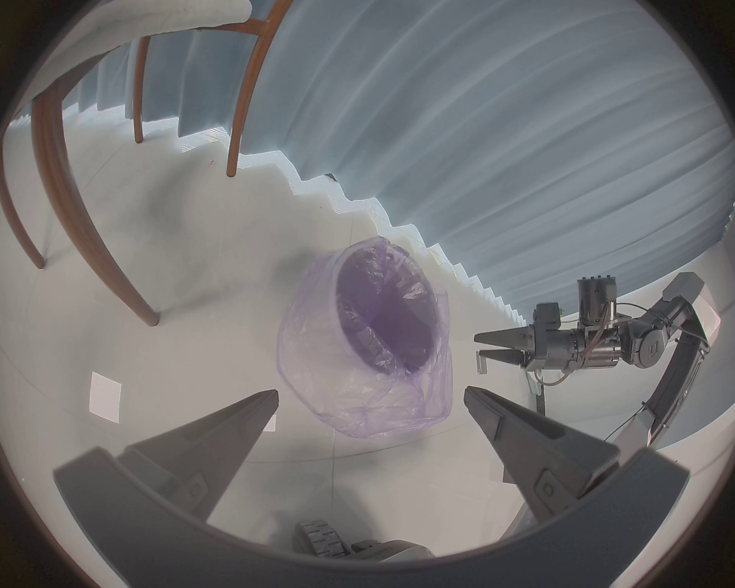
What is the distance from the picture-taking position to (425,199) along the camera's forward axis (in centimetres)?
61.8

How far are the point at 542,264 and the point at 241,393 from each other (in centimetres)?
139.0

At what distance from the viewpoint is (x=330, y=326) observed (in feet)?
0.787

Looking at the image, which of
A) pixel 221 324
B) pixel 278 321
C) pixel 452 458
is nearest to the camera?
pixel 221 324

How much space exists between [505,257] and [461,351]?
0.520m

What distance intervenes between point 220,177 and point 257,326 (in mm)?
429

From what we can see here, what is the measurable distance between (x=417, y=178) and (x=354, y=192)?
21.7 centimetres

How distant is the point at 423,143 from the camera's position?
0.487m

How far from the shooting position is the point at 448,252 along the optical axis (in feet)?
3.050

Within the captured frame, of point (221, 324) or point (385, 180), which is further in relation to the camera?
point (385, 180)

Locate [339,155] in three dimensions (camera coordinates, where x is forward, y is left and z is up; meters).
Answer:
(0.548, 0.088, 0.438)

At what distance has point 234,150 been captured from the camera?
364 millimetres

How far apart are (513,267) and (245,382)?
1.257 meters

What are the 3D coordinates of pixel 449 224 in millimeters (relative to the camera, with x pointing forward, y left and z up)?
(743, -332, 283)

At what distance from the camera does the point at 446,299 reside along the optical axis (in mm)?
861

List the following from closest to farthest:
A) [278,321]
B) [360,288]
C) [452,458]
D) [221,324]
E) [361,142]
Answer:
[360,288] → [221,324] → [278,321] → [361,142] → [452,458]

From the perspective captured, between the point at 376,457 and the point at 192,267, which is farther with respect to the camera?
the point at 376,457

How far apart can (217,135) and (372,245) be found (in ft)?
2.181

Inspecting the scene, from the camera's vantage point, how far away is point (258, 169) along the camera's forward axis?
1.642 feet

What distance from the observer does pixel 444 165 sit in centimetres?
52.4

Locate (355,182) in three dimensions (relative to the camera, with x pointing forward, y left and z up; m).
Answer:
(0.590, 0.039, 0.361)

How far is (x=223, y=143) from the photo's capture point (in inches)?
17.48

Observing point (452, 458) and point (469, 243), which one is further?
point (469, 243)
